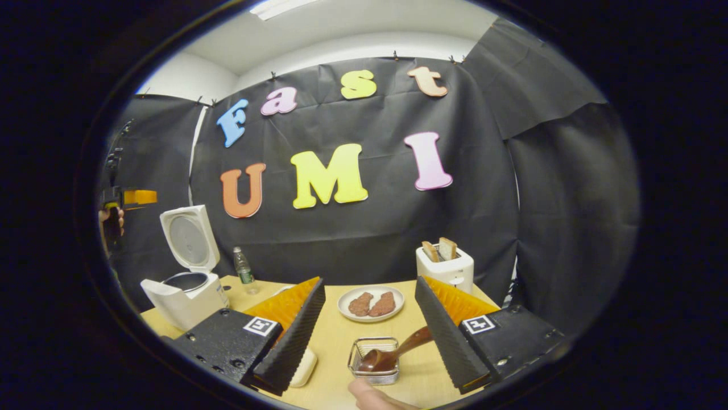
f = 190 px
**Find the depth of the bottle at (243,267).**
539 millimeters, roughly.

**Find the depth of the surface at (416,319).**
380 millimeters, roughly.

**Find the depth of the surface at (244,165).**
790 millimeters, roughly.

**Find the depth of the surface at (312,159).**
816 millimeters, roughly.

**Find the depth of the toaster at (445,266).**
375 millimeters, roughly.

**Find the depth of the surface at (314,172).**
812 millimeters, roughly.

